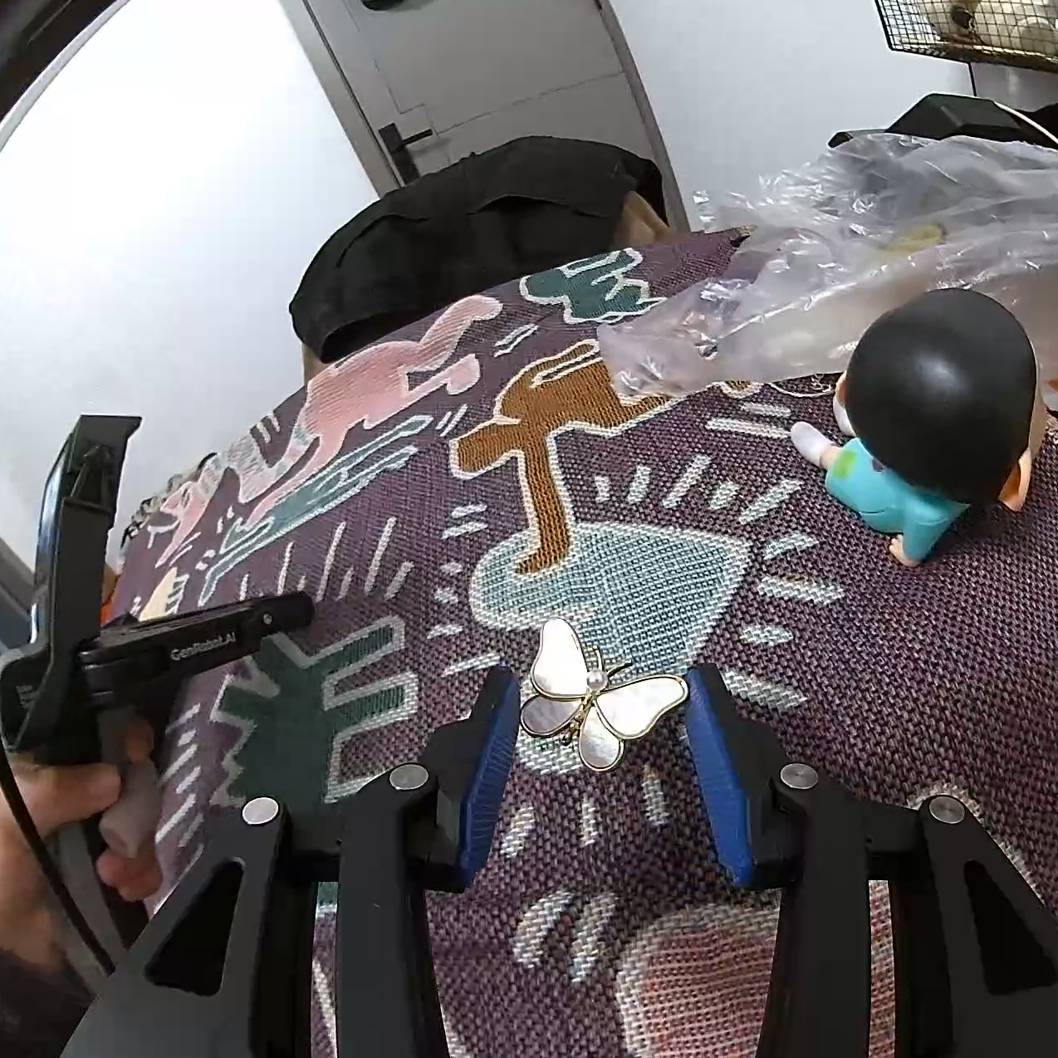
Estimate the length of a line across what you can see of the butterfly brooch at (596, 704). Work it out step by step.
Physical span: about 3.5 cm
Opposite edges: (530, 671), (649, 730)
Span in pixels = sqrt((649 - 530)^2 + (730 - 671)^2) = 133 px
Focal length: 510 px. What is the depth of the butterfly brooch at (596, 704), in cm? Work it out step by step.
Depth = focal length * physical span / span in pixels = 510 * 3.5 / 133 = 13.4 cm
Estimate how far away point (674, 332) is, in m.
0.254
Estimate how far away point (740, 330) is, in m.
0.176
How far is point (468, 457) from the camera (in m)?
0.288
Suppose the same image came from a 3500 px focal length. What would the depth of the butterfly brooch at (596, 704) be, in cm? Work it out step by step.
Depth = focal length * physical span / span in pixels = 3500 * 3.5 / 133 = 92.1 cm
